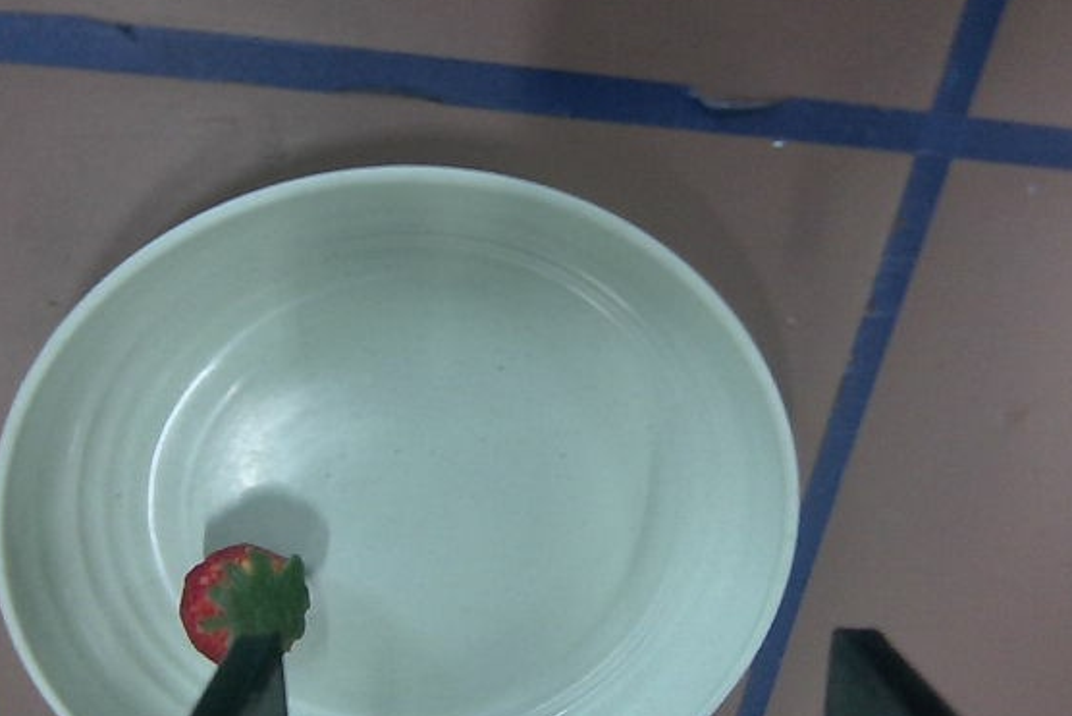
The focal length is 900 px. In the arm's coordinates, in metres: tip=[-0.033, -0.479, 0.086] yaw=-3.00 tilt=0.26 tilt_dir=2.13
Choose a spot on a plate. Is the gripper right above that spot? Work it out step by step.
Plate: at (442, 385)
Spot straight below the gripper: (505, 445)
Offset right in the image ≈ -0.016 m
Offset up in the image ≈ 0.017 m
Image right, in the arm's axes = (cos(yaw), sin(yaw)) = (cos(-3.00), sin(-3.00)) = (-0.990, -0.141)
Image up, in the arm's axes = (-sin(yaw), cos(yaw)) = (0.141, -0.990)
Move = offset right × image right + offset up × image up = -0.016 × (-0.990, -0.141) + 0.017 × (0.141, -0.990) = (0.018, -0.015) m
Target = tip + move = (-0.033, -0.479) + (0.018, -0.015) = (-0.015, -0.494) m
Length of the move = √(0.018² + (-0.015)²) = 0.023 m
Lined up (within 0.02 m)? 0.023 ≥ 0.02, so no
